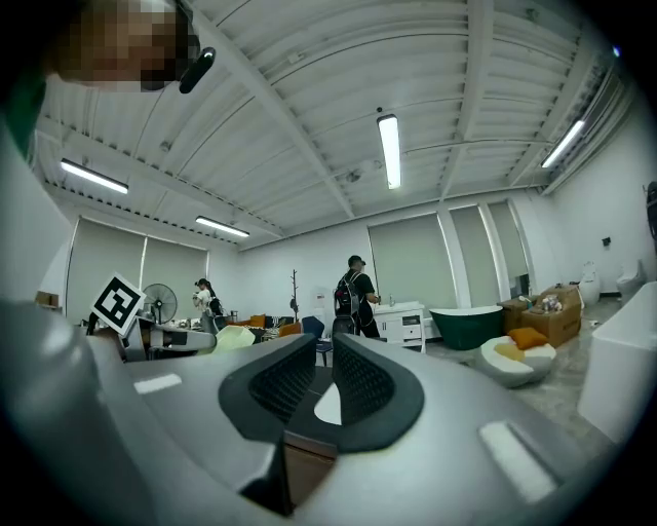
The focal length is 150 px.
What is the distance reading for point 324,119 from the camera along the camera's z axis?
50.97 inches

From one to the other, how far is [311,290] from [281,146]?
283.5 cm

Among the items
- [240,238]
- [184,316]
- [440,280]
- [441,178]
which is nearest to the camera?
[441,178]

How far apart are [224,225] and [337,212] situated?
2311 millimetres

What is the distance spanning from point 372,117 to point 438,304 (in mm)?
3150

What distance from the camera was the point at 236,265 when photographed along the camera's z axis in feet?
14.726

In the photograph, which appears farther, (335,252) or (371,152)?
(335,252)

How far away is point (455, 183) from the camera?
7.556 ft

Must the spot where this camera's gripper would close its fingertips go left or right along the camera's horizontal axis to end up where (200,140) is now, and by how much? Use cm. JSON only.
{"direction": "left", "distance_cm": 137.4}

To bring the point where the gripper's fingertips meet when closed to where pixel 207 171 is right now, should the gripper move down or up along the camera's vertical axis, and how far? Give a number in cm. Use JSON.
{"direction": "up", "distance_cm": 125.1}

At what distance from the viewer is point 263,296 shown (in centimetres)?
402.3

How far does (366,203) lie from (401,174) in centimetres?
96.7

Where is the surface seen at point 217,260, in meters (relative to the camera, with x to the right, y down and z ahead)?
(-3.085, 0.065, 3.935)

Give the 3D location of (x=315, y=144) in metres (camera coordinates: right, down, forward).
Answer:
(-0.108, -1.355, 1.604)

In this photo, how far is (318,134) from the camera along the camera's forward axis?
146.6 cm

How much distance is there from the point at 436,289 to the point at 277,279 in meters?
3.643

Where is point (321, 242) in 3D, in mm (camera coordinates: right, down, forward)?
(-70, -361, 3640)

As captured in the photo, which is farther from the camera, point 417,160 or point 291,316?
point 291,316

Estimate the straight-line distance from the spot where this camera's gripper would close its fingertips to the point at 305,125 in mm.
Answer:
1920

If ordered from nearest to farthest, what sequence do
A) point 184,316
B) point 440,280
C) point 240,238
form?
point 440,280 → point 184,316 → point 240,238

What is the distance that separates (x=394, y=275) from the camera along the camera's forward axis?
2.951 metres

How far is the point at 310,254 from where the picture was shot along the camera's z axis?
3698 millimetres

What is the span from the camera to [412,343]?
2068 mm

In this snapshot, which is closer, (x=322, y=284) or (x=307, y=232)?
(x=322, y=284)

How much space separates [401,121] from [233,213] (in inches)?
116.68

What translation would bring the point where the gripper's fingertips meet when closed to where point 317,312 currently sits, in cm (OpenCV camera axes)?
(-13.7, 106.3, 295.5)

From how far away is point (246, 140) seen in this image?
1391 mm
